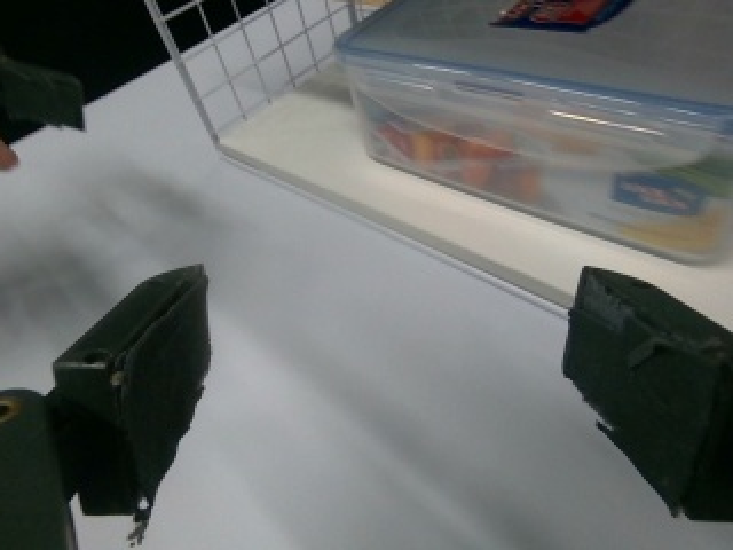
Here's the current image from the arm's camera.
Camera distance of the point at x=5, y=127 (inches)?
From the viewpoint of this photo, the point at x=5, y=127 is 18.1 inches away.

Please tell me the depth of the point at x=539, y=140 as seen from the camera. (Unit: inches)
From the viewpoint of this photo, the point at x=539, y=140 is 7.8 inches away.

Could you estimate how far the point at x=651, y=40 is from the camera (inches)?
The distance from the camera to the point at x=651, y=40 is 7.2 inches.

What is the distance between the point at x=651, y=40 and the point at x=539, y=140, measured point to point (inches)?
Straight-line distance, the point at x=651, y=40 to the point at x=539, y=140: 1.9 inches.

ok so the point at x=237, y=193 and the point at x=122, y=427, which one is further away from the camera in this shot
In terms of distance to the camera, between the point at x=237, y=193 and the point at x=122, y=427 the larger belongs to the point at x=237, y=193.

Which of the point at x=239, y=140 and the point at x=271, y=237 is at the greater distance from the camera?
Seen from the camera, of the point at x=239, y=140 and the point at x=271, y=237 the further one is the point at x=239, y=140.

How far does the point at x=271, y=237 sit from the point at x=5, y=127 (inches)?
The segment joining the point at x=5, y=127 and the point at x=271, y=237 has a length of 14.3 inches.

